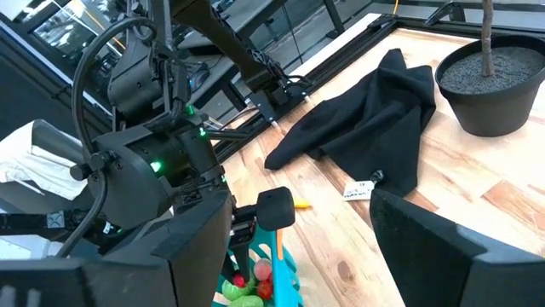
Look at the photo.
In the camera image, which way should you move to go from the stem at (487, 64) toward the small white tag at (358, 188), left or right?
[A] left [B] right
Answer:
A
If this image were projected onto a thin screen and watched from behind the screen, would the stem at (487, 64) appear to the left or right of the small white tag at (358, 188)?
[A] left [B] right
Answer:
A
To bring the black cloth at (362, 128) to the middle of the view, should the viewport pan right or left?
[A] left [B] right
Answer:
B
